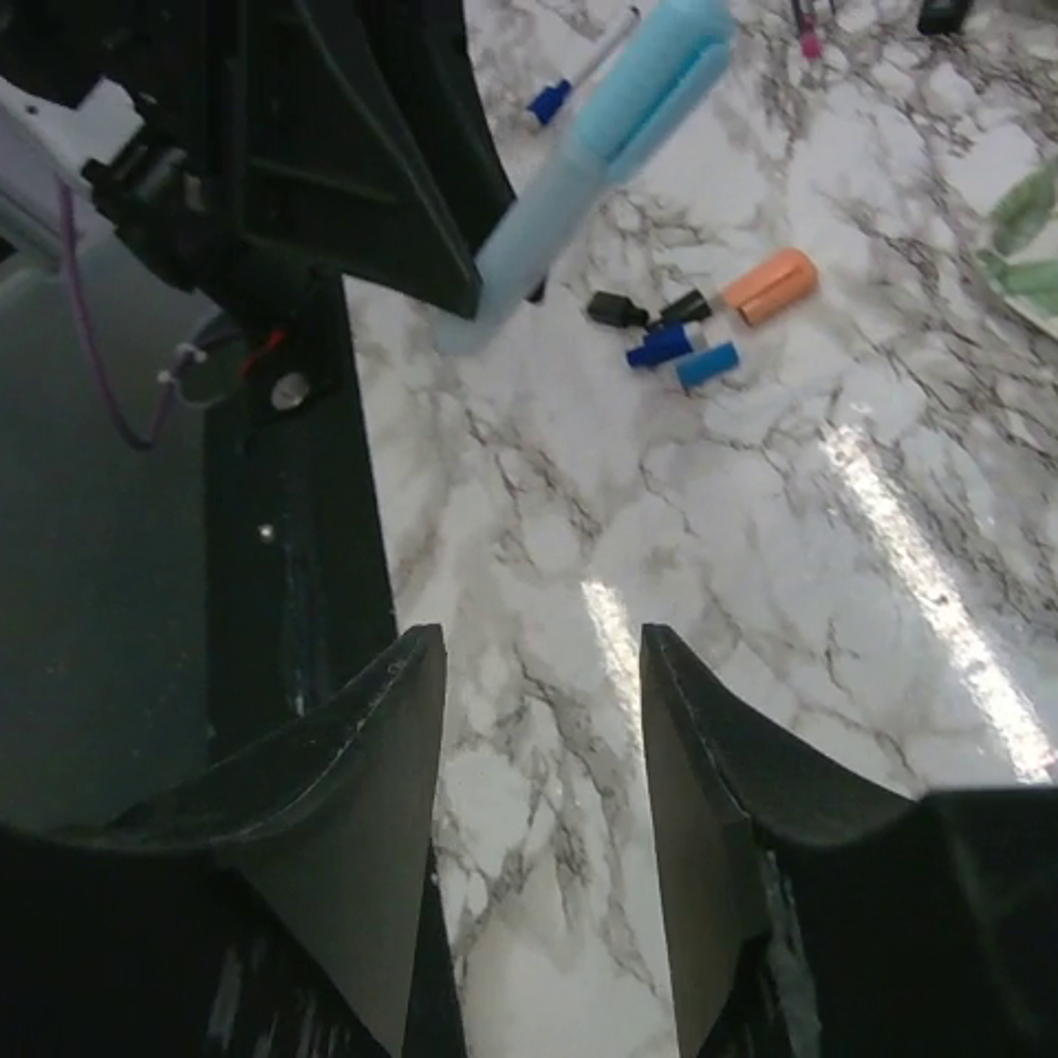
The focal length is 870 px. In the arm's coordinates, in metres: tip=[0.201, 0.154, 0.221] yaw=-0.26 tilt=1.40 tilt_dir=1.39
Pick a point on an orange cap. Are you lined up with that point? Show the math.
Orange cap: pixel (783, 276)
Going straight down, the gripper lands at: (790, 840)
Error right in the image ≈ 0.034 m
Error up in the image ≈ 0.251 m
Image right, in the arm's axes = (cos(yaw), sin(yaw)) = (cos(-0.26), sin(-0.26)) = (0.966, -0.257)
Image up, in the arm's axes = (-sin(yaw), cos(yaw)) = (0.257, 0.966)
Move = error right × image right + error up × image up = 0.034 × (0.966, -0.257) + 0.251 × (0.257, 0.966) = (0.097, 0.234) m
New position = tip + move = (0.201, 0.154) + (0.097, 0.234) = (0.298, 0.388) m
Length of the move = √(0.097² + 0.234²) = 0.253 m
Lined up (within 0.02 m)? 0.253 ≥ 0.02, so no
